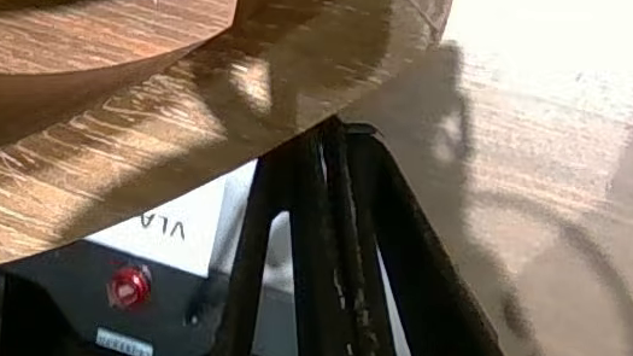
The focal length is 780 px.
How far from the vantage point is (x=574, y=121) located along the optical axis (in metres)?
0.706

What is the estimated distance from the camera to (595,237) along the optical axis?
73.4cm

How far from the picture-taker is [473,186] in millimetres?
739

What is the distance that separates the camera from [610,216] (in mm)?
727

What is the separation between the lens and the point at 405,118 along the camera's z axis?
73.5 cm

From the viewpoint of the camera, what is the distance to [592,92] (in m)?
0.696

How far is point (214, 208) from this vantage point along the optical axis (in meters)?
0.508

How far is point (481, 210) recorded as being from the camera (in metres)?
0.744

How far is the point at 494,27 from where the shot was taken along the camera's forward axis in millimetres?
697
